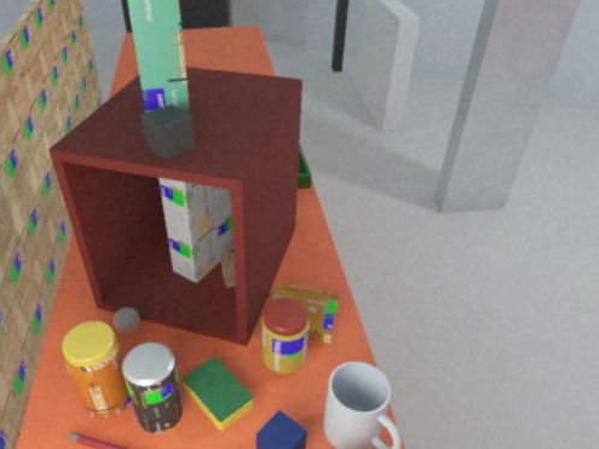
Q1. What's the z-distance of the box at (156, 26) from the camera?
A1. Close to 60.9 centimeters.

Q2. How much further from the lens than the block at (168, 131) is the ball at (126, 320)?
A2. Roughly 16.1 centimeters farther from the camera.

Q3. Give me the depth of the point at (62, 385).
A3. Estimated at 73.2 centimeters.

